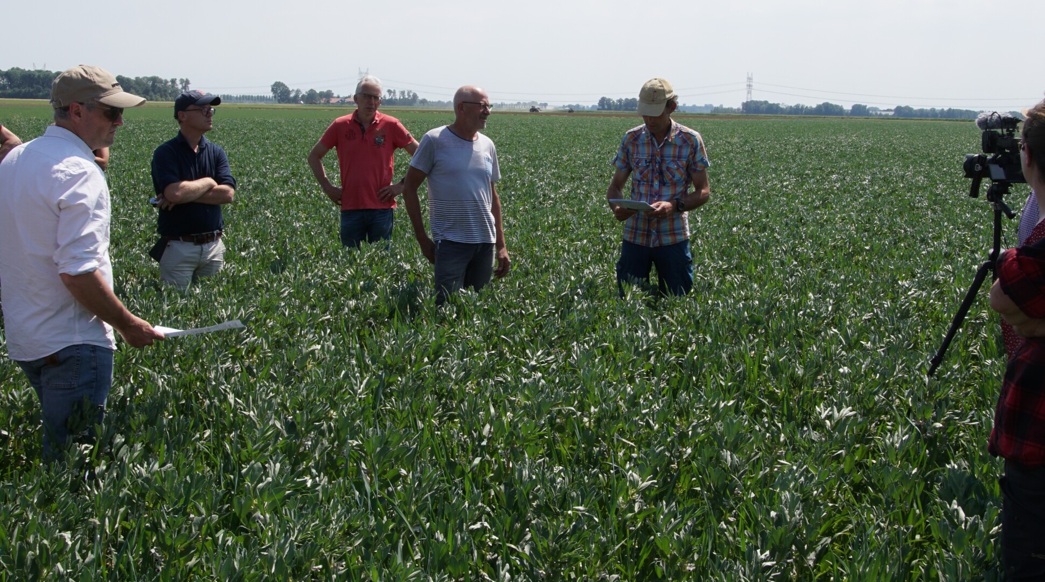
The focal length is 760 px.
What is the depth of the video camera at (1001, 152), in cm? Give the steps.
Endpoints: (977, 116), (977, 196)
Real size: about 34.0 cm
Size in pixels = 196 - 116 = 80 px
Depth = focal length * real size / size in pixels = 760 * 34.0 / 80 = 323.0 cm
